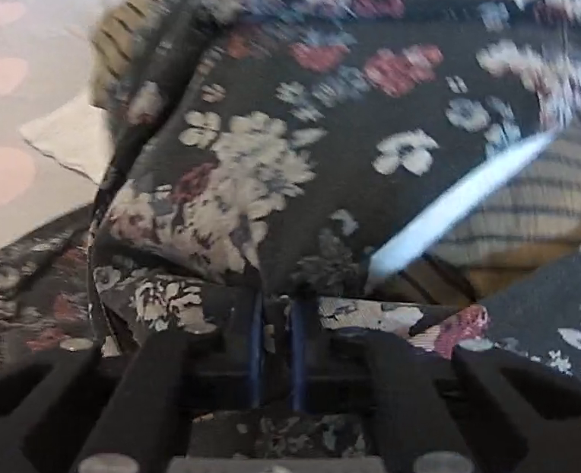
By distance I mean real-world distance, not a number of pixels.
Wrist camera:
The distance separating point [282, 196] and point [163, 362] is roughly 10 centimetres.
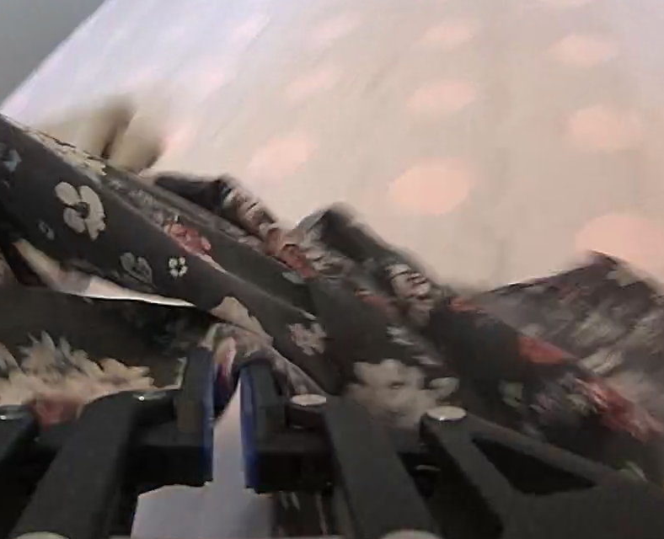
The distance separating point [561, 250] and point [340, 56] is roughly 46 centimetres.
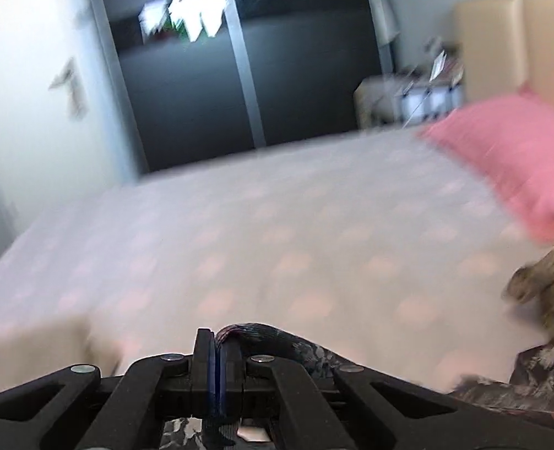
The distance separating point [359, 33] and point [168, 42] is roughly 114 centimetres.
